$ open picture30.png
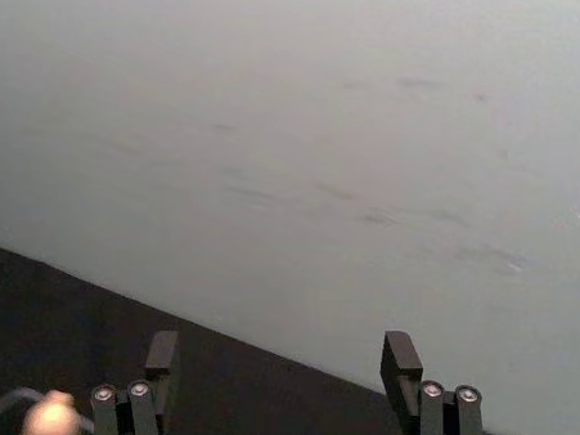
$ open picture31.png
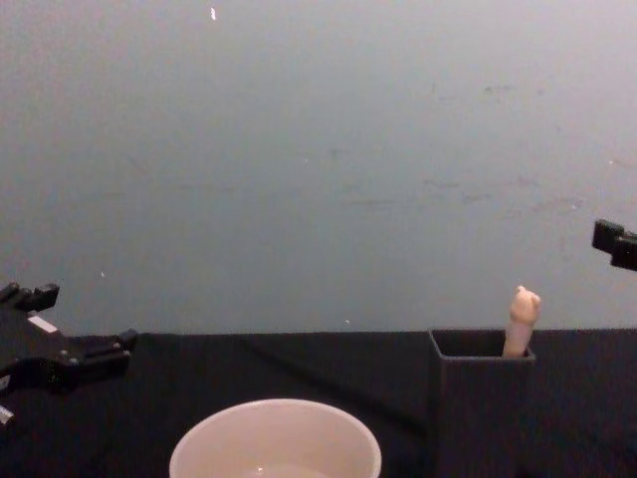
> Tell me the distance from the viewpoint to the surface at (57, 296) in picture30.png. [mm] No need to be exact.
559
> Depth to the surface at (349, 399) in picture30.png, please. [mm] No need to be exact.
472
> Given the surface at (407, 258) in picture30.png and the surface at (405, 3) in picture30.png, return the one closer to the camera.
surface at (405, 3) in picture30.png
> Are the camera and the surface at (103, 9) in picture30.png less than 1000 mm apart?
yes
